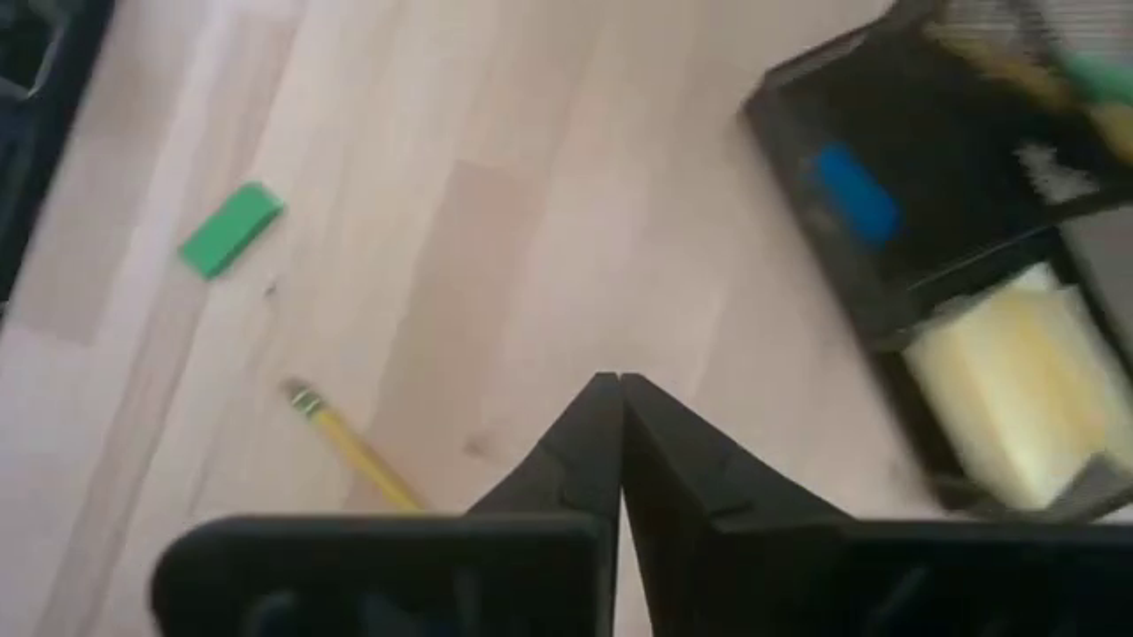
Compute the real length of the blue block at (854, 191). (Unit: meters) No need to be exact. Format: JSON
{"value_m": 0.05}
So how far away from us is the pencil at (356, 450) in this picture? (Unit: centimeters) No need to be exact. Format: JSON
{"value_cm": 26}
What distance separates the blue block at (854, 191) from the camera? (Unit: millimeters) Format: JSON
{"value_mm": 240}
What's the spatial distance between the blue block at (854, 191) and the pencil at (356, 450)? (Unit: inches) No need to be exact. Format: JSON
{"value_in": 10}
